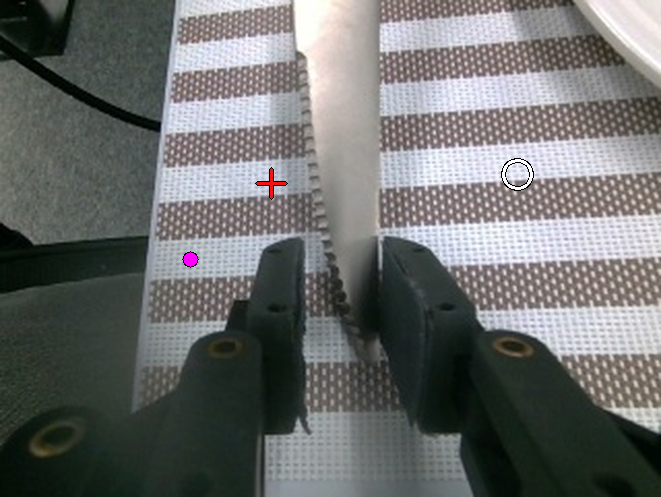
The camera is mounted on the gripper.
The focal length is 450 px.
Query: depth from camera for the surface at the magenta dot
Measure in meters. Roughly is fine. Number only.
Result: 0.12
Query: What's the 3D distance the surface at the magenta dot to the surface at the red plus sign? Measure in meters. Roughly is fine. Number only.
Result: 0.03
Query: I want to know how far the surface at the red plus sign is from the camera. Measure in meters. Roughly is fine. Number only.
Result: 0.13
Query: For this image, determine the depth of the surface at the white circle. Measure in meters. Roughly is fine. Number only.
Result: 0.12
